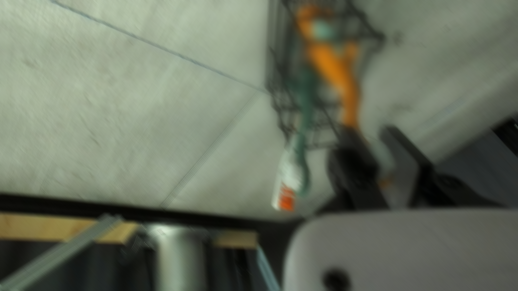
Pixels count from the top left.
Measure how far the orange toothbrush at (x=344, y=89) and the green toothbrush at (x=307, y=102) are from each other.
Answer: ~2.2 inches
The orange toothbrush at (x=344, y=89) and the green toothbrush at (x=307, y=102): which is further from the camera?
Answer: the green toothbrush
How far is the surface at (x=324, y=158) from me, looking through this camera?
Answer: ~19.6 inches
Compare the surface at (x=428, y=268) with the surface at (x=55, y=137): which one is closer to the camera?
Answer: the surface at (x=428, y=268)
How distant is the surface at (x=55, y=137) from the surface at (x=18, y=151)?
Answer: ~2.0 inches
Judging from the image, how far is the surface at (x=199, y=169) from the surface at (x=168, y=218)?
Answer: ~5.6 inches
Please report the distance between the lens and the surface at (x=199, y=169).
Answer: ~17.7 inches
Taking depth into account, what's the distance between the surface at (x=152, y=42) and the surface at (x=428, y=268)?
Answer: ~10.8 inches
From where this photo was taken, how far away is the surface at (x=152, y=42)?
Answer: ~10.7 inches
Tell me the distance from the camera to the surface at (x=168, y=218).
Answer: ~20.7 inches
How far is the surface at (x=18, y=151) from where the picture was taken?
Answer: ~13.4 inches
